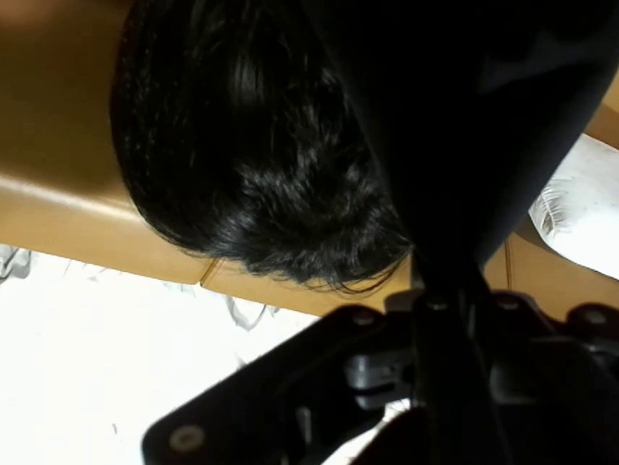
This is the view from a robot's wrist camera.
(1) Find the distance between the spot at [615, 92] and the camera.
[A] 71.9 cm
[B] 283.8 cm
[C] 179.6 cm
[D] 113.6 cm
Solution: D
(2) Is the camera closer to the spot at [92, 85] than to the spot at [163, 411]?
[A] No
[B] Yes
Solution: B
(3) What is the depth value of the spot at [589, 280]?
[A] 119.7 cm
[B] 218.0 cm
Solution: A
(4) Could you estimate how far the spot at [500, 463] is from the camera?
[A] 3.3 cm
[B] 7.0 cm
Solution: B
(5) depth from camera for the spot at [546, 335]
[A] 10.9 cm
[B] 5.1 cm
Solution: A
